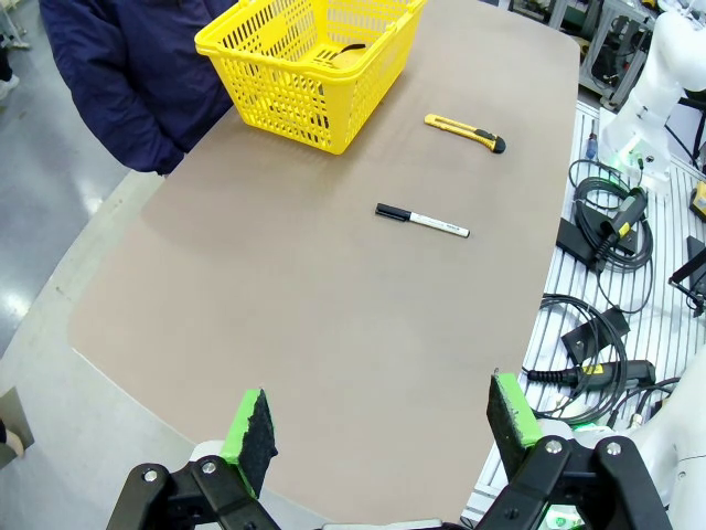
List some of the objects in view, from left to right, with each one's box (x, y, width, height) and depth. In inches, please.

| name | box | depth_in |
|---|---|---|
| yellow plastic basket | [195, 0, 231, 155] | 17.0 |
| yellow utility knife | [425, 114, 80, 39] | 24.4 |

